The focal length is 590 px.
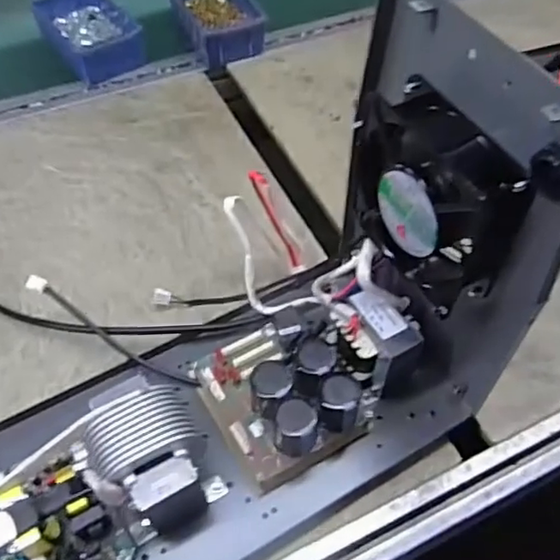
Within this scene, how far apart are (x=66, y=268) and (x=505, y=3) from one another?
778mm

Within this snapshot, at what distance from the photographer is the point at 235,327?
55.6 cm

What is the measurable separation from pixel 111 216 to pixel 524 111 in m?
0.462

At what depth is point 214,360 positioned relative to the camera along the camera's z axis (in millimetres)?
518

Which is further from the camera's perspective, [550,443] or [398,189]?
[550,443]

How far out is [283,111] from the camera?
2.532 ft

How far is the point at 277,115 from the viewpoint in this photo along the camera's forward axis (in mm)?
765

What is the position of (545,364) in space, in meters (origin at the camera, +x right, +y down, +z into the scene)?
(0.245, 0.078, 0.529)

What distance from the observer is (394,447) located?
0.494 m

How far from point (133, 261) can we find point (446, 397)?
341 millimetres

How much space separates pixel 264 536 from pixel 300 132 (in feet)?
1.599

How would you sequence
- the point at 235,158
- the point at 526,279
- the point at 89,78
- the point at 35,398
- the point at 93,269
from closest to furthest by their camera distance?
the point at 526,279 → the point at 35,398 → the point at 93,269 → the point at 235,158 → the point at 89,78

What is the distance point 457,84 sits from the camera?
0.363 m

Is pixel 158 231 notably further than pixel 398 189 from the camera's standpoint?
Yes

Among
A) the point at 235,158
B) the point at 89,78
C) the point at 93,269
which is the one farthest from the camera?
the point at 89,78

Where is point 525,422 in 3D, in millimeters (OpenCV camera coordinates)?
(216, 126, 503)

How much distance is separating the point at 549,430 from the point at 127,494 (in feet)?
1.162

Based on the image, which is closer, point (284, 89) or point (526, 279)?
point (526, 279)

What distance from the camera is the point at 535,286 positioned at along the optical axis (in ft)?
1.169

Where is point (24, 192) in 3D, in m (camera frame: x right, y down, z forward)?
(-0.284, -0.096, 0.692)

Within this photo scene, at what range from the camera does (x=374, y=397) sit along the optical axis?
51.3 centimetres

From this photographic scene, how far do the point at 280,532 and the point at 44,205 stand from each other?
442 mm

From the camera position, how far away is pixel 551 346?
0.534 m
